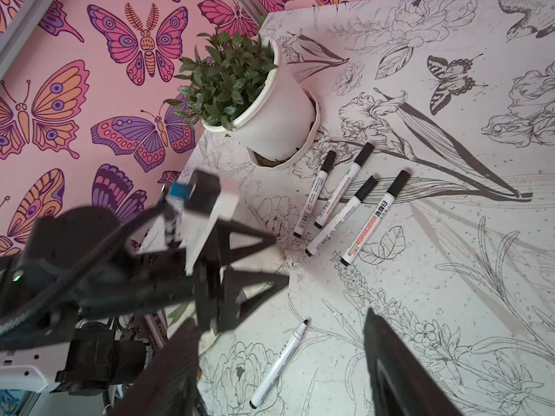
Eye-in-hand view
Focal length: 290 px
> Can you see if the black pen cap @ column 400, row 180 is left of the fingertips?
nope
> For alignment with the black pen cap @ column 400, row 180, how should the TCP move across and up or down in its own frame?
159 mm right, then 89 mm down
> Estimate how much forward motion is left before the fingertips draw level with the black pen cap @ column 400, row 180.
roughly 260 mm
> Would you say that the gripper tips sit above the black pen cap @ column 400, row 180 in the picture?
nope
